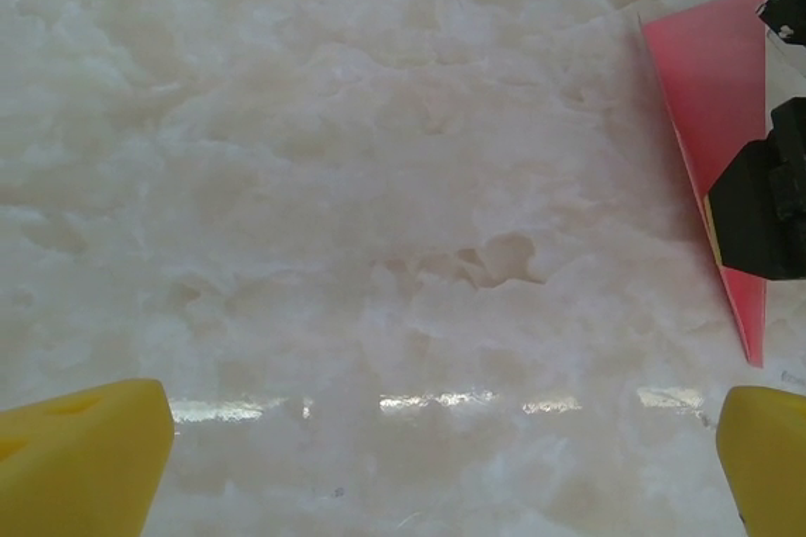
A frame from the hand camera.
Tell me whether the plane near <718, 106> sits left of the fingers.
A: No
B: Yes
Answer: A
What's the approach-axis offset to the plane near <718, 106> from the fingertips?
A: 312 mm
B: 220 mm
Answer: B
